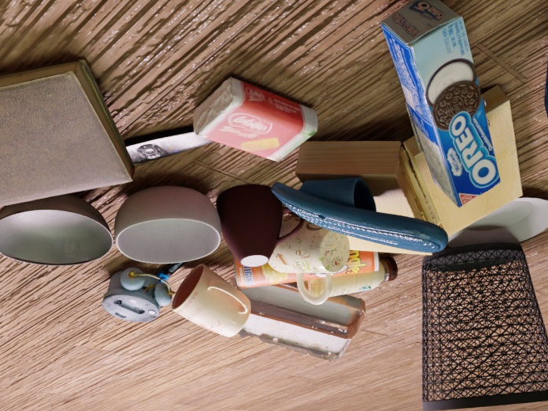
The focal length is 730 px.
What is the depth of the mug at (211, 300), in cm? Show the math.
Opposite edges: (181, 284), (245, 323)
Physical span across the view ≈ 11.7 cm
Apparent span = √((245 − 181)² + (323 − 284)²) = 75 px
Depth = focal length × physical span / apparent span = 730 × 11.7 / 75 = 113.9 cm
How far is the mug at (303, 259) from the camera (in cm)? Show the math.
Opposite edges: (332, 231), (305, 301)
Physical span across the view ≈ 10.2 cm
Apparent span = √((332 − 305)² + (301 − 231)²) = 75 px
Depth = focal length × physical span / apparent span = 730 × 10.2 / 75 = 99.3 cm
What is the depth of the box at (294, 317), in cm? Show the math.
Opposite edges: (241, 291), (364, 314)
Physical span across the view ≈ 21.1 cm
Apparent span = √((364 − 241)² + (314 − 291)²) = 125 px
Depth = focal length × physical span / apparent span = 730 × 21.1 / 125 = 123.2 cm
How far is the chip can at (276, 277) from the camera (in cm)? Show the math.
Opposite edges: (235, 275), (379, 262)
Physical span across the view ≈ 21.7 cm
Apparent span = √((379 − 235)² + (275 − 262)²) = 145 px
Depth = focal length × physical span / apparent span = 730 × 21.7 / 145 = 109.2 cm
